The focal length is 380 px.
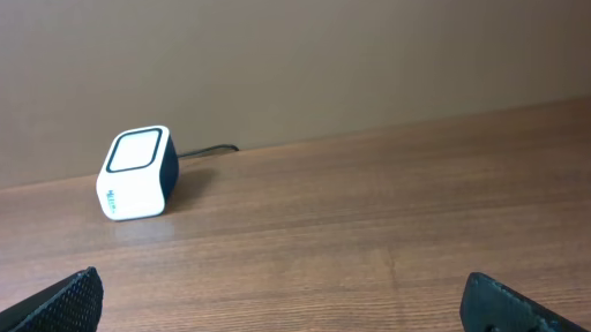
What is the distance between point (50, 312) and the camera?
0.073m

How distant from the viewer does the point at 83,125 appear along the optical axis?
2.033ft

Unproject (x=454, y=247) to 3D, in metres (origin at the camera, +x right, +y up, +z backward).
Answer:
(0.150, -0.077, -0.363)

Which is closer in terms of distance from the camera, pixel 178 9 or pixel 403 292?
pixel 403 292

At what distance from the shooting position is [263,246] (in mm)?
410

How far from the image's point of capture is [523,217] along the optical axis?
0.384 metres

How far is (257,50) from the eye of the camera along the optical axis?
0.566m

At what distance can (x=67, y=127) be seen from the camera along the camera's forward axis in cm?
62.1

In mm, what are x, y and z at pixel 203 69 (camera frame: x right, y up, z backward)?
(-144, 152, -578)

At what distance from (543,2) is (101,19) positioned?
64.9cm

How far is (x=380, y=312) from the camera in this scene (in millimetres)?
311

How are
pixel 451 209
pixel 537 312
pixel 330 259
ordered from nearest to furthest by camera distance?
1. pixel 537 312
2. pixel 330 259
3. pixel 451 209

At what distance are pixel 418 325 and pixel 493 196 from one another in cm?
19.9

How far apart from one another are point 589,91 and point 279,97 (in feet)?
1.625

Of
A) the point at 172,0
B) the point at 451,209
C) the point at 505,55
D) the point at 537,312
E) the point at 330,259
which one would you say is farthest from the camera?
the point at 505,55

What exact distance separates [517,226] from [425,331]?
0.160m

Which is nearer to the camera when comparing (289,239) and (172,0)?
(289,239)

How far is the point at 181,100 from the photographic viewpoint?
1.976 feet

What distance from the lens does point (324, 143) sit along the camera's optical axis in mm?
616

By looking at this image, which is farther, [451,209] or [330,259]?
[451,209]

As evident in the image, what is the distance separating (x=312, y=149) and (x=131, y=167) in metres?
0.271

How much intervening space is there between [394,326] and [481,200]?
0.647 feet

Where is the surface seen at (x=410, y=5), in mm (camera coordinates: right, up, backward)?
(166, 234, -538)
